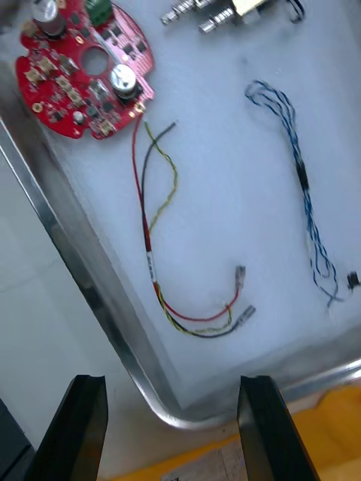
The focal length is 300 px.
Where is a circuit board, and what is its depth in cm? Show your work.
Position in the image: (56, 83)
Edges: (16, 69), (150, 69)
Size in the image = 150 - 16 = 134 px
Real size ≈ 9.0 cm
Distance from the camera = focal length × real size / size in the image = 300 × 9.0 / 134 = 20.1 cm
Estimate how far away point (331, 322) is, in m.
0.22
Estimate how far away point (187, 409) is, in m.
0.23
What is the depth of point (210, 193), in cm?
21.4
